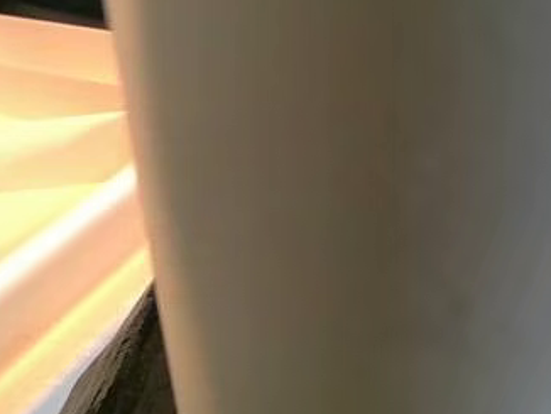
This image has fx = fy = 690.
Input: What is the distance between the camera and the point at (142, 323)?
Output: 7.5 cm
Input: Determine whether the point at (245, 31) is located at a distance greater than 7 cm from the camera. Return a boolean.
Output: False
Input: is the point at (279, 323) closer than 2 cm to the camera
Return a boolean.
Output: False
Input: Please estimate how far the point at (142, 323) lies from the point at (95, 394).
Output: 0.9 cm
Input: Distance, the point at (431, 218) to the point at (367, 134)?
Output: 0.8 cm
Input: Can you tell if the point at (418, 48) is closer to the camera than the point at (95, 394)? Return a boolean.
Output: True
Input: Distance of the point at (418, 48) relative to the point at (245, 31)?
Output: 1.1 cm
